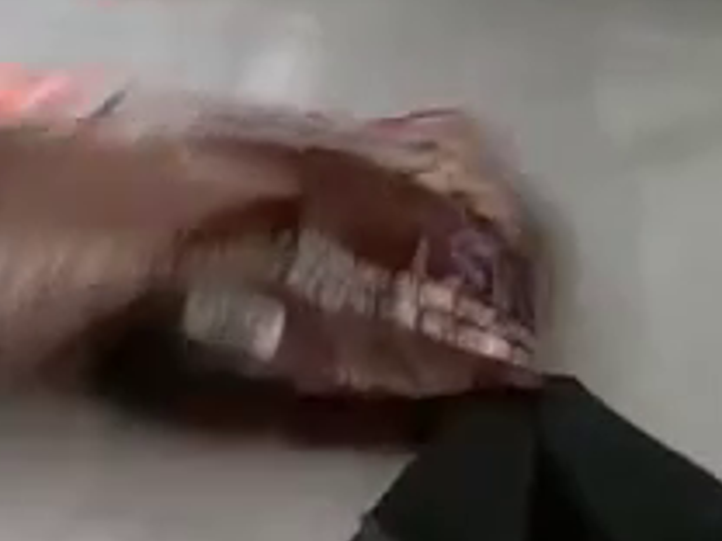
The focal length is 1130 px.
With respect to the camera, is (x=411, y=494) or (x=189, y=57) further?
(x=189, y=57)

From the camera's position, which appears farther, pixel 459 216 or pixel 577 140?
pixel 577 140

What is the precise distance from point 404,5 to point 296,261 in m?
0.084

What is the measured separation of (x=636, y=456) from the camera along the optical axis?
0.086 m

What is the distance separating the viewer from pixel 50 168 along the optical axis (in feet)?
0.410

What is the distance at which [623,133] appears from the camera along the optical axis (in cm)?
16.4

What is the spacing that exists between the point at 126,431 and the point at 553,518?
0.183 ft

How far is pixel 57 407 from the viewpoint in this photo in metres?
0.127

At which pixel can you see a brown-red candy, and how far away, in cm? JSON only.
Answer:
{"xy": [137, 261], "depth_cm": 11.9}

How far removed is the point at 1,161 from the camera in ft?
0.413

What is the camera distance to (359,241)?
0.119m

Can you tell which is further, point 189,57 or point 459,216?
point 189,57

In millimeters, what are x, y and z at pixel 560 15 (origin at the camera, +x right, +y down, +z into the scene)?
(34, -43, 188)

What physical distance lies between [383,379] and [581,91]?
0.253 feet

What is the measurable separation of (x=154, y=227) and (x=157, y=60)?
6.4 cm

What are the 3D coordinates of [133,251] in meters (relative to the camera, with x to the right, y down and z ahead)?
(-0.024, -0.002, 0.120)

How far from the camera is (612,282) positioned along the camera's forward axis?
14.1 centimetres

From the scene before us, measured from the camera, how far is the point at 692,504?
3.03 inches
